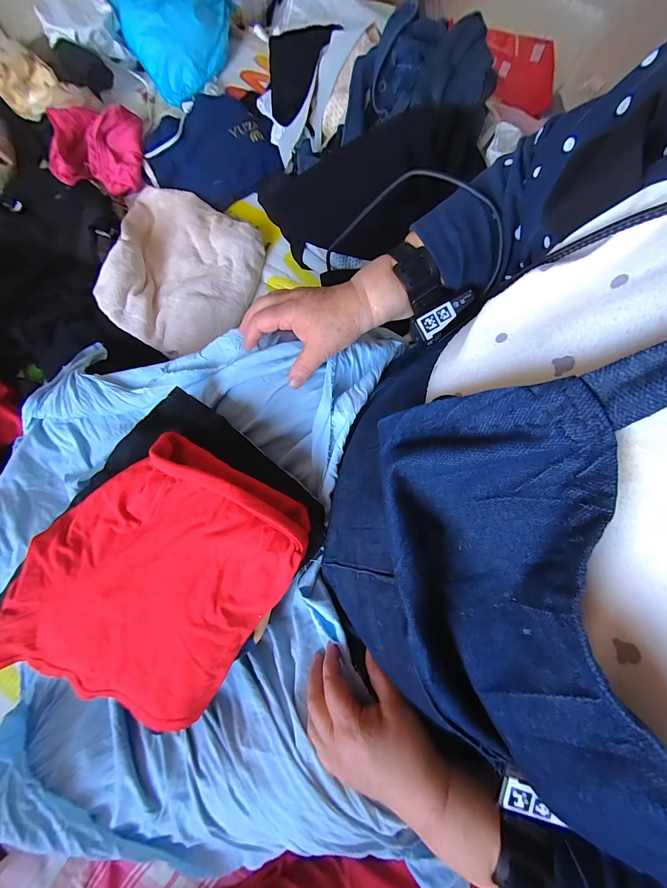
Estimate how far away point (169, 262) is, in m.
0.584
